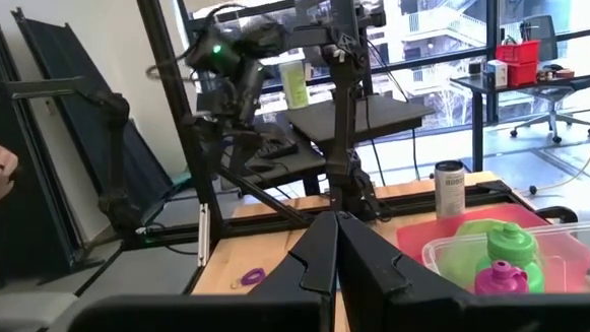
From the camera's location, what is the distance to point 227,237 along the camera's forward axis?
87.9 cm

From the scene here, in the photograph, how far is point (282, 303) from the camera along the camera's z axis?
3.5cm

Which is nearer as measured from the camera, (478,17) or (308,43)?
(308,43)

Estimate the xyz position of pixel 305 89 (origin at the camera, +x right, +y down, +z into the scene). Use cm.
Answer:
(5.3, -38.3, 165.8)

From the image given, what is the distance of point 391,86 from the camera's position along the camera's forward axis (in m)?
3.558

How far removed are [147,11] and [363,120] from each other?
0.791 m

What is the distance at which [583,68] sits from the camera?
7.228 feet

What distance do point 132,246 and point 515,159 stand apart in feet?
10.175

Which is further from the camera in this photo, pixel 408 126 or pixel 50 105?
pixel 50 105

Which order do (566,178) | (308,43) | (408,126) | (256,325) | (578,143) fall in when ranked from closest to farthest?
1. (256,325)
2. (308,43)
3. (408,126)
4. (566,178)
5. (578,143)

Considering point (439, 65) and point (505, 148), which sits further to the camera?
point (439, 65)

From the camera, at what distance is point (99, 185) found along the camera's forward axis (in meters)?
2.673

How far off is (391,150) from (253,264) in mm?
3106

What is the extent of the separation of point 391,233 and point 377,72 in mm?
3085

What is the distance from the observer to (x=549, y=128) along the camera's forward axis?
321.3cm

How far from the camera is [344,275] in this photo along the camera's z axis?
0.087 metres

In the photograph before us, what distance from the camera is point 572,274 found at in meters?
0.468

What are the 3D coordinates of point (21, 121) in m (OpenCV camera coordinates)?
(-1.890, -0.309, 2.335)

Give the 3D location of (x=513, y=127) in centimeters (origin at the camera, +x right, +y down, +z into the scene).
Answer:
(236.6, -41.8, 345.2)

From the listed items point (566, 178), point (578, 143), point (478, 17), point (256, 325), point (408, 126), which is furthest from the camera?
point (478, 17)

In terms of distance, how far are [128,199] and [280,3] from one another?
124.59 inches

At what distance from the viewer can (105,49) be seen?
10.564 ft

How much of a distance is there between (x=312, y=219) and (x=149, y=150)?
2988 mm
